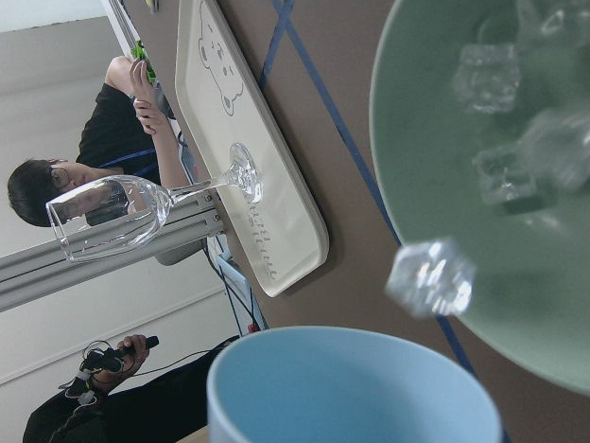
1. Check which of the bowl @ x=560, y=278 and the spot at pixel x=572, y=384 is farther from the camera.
bowl @ x=560, y=278
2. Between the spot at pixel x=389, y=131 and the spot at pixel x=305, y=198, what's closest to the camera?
spot at pixel x=389, y=131
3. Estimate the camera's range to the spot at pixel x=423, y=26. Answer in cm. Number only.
14.8
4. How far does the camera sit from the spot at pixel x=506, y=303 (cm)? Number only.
16.2
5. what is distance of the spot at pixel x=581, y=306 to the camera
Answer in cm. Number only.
14.8
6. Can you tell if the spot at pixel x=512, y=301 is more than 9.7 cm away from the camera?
Yes.
